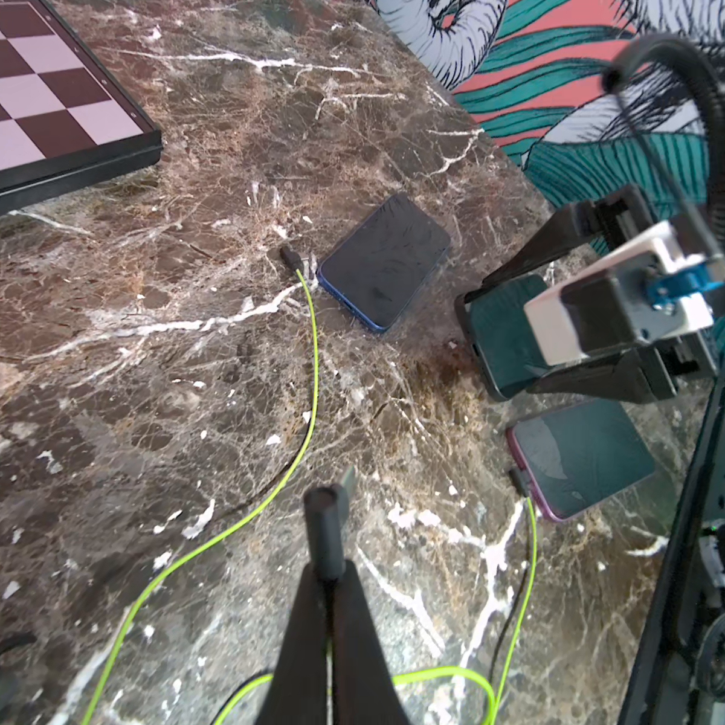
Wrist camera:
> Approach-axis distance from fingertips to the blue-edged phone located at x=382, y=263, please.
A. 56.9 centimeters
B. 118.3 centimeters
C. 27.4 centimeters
C
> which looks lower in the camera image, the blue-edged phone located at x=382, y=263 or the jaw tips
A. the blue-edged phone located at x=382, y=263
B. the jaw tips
B
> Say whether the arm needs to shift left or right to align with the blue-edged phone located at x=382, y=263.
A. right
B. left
A
